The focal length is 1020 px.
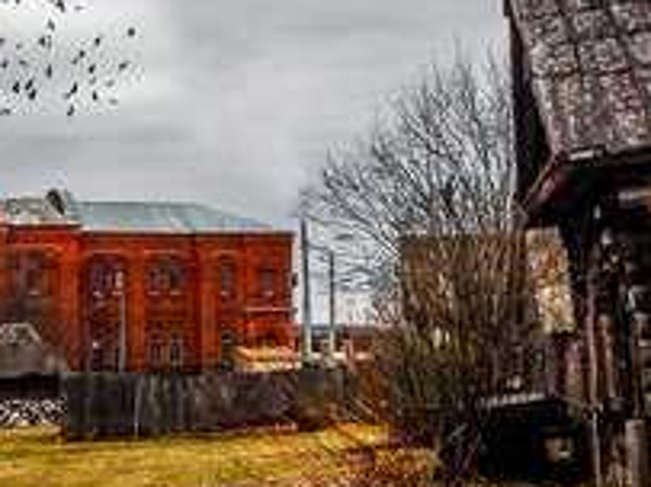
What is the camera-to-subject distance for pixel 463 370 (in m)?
12.7

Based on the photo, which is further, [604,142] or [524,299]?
[524,299]

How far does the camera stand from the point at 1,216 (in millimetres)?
50972

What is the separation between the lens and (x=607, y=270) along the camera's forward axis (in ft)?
39.8

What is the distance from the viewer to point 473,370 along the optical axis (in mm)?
12714

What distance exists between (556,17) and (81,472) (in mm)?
11824

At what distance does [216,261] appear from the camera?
56825 mm

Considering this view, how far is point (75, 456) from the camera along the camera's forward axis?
2246cm

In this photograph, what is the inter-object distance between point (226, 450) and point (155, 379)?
6.16 m

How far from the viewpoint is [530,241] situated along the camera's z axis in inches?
656

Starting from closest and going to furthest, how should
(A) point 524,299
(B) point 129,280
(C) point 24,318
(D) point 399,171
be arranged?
(A) point 524,299
(D) point 399,171
(C) point 24,318
(B) point 129,280

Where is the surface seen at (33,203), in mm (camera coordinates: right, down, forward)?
(-15704, -2142, 53558)

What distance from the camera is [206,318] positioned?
56036 mm

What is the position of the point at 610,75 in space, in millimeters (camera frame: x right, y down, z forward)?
(3080, -1854, 11548)

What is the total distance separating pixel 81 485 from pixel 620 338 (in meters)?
8.99

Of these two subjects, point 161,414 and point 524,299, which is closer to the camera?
point 524,299

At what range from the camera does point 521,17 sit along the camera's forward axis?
12614 millimetres

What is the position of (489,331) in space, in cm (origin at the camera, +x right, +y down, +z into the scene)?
(203, 111, 1340)

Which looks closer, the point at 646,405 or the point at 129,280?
the point at 646,405

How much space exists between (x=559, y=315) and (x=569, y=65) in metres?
6.85

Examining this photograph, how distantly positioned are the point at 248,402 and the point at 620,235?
19.9 meters

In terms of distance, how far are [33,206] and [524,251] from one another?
42.0 m

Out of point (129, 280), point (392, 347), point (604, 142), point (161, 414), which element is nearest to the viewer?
point (604, 142)
